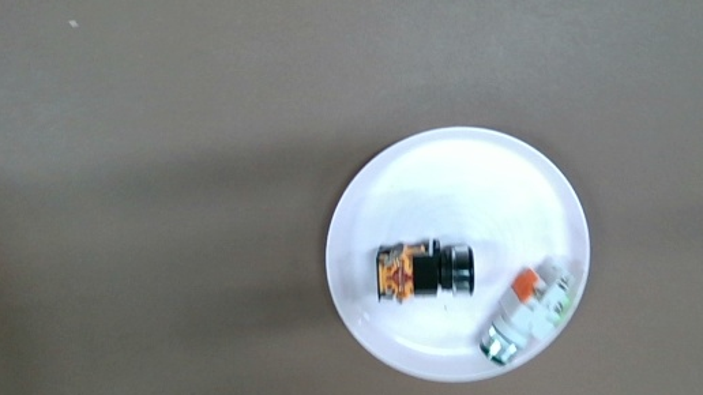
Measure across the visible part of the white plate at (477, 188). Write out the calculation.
True size ≈ 18.5 cm
Edges: (326, 254), (589, 254)
Size in the image = 589 - 326 = 263 px
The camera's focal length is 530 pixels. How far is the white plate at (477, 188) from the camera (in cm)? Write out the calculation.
Depth = focal length * true size / size in the image = 530 * 18.5 / 263 = 37.3 cm
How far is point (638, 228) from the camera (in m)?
0.388
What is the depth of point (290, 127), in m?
0.361
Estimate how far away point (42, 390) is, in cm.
40.0
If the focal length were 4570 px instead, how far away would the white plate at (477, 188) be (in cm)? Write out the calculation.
Depth = focal length * true size / size in the image = 4570 * 18.5 / 263 = 321.5 cm
